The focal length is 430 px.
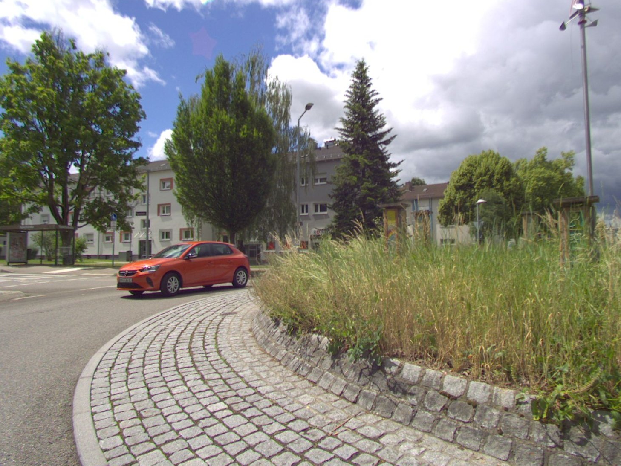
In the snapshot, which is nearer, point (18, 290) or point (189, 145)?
point (18, 290)

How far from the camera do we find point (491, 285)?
3.67 metres

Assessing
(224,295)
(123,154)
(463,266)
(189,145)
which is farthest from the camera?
(123,154)

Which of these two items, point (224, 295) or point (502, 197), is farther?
point (502, 197)

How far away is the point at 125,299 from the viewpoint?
1125cm

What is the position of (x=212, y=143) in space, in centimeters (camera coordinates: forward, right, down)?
(1937, -455, -402)

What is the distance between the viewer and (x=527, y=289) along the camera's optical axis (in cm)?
357

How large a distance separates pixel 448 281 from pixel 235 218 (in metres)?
17.8

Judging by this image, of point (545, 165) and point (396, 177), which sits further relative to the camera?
point (545, 165)

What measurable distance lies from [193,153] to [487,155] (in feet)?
144

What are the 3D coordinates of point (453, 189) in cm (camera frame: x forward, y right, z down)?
(5349, 1785, -534)

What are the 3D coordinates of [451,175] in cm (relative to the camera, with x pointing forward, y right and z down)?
(5606, 1844, -738)

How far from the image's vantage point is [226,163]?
19094 millimetres

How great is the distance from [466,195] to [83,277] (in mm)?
44299

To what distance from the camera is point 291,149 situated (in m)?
32.2

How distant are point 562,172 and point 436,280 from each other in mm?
70253

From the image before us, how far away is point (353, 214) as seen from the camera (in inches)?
1245

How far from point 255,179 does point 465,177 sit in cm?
3969

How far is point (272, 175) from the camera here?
21.4 meters

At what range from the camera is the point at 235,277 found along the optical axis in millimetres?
12738

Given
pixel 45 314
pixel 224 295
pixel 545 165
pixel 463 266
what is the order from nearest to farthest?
pixel 463 266
pixel 45 314
pixel 224 295
pixel 545 165

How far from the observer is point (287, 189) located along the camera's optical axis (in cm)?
3296

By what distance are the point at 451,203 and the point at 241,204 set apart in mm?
39073
